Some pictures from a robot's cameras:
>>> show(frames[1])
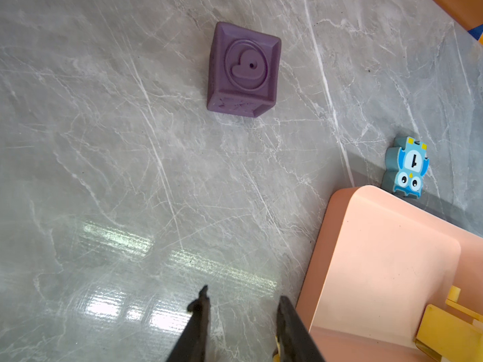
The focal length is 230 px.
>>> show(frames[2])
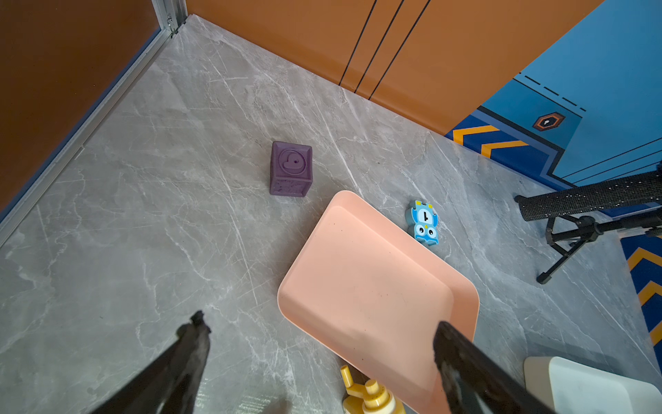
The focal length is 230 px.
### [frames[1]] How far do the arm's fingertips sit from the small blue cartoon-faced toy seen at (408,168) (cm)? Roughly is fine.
Around 29 cm.

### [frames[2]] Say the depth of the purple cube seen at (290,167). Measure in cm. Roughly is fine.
Around 32 cm.

